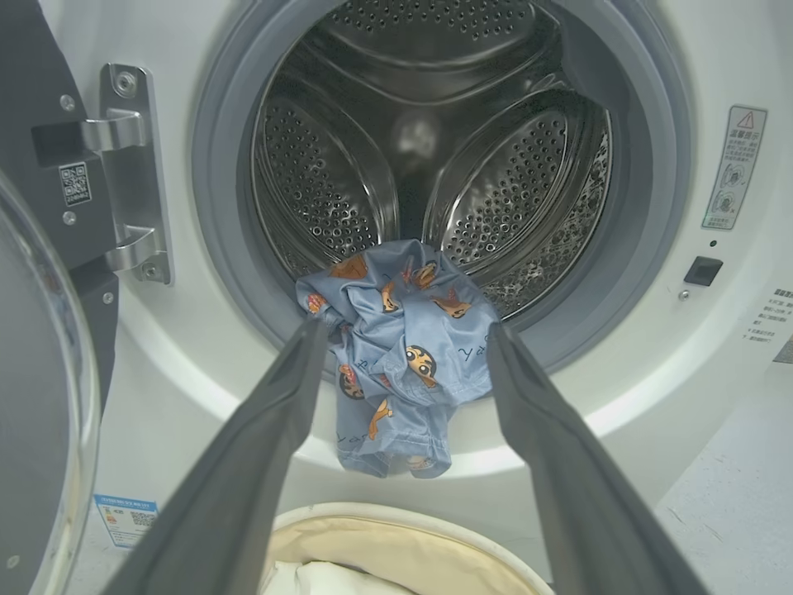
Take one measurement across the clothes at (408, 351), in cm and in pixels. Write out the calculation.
Actual size ≈ 21.3 cm
Edges: (380, 245), (441, 474)
Apparent size = √((441 - 380)² + (474 - 245)²) = 237 px
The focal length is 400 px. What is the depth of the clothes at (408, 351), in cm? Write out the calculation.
Distance from the camera = focal length × actual size / apparent size = 400 × 21.3 / 237 = 35.9 cm
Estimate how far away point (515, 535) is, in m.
0.460
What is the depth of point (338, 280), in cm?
36.7
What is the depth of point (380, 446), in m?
0.330
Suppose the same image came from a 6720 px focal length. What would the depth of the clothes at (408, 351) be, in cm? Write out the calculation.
Distance from the camera = focal length × actual size / apparent size = 6720 × 21.3 / 237 = 603.9 cm
